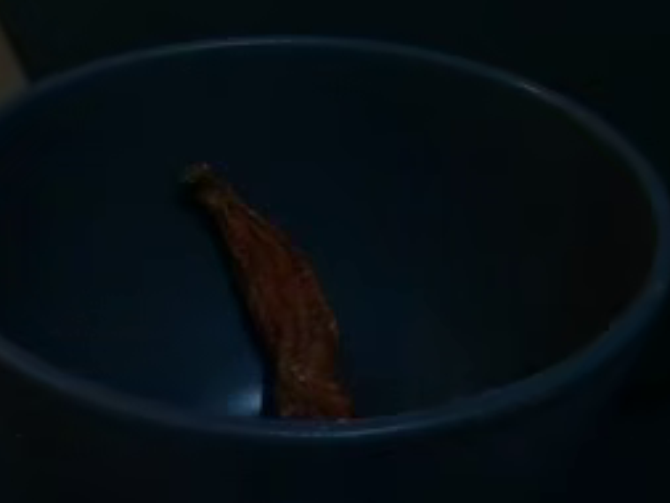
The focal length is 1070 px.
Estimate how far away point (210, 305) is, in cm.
18.2
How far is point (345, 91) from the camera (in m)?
0.170
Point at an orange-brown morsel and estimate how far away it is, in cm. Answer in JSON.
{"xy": [266, 300], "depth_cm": 17.1}
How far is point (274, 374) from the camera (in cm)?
17.4
